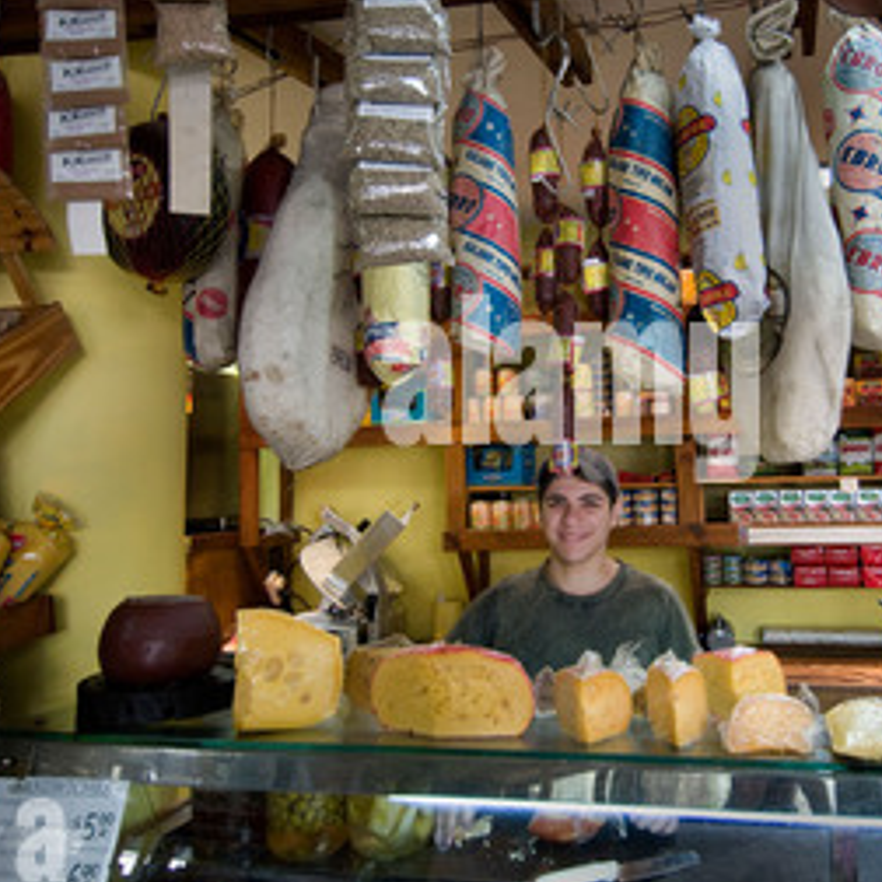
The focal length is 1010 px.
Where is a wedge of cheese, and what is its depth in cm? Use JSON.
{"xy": [453, 694], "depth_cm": 121.1}
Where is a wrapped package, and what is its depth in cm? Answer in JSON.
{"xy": [796, 257], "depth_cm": 152.5}
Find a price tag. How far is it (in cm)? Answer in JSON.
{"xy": [43, 848], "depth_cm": 121.2}
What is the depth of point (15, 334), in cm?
152.2
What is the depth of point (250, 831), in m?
1.313
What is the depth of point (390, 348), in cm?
141.1
